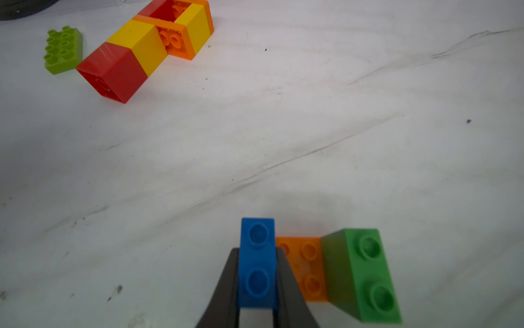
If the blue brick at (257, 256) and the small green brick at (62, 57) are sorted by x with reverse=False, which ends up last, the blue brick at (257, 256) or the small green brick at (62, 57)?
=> the blue brick
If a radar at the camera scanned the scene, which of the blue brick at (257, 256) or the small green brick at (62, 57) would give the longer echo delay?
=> the small green brick
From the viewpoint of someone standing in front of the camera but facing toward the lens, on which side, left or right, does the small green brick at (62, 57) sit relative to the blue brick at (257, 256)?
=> right
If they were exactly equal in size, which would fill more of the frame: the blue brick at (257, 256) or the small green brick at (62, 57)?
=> the blue brick
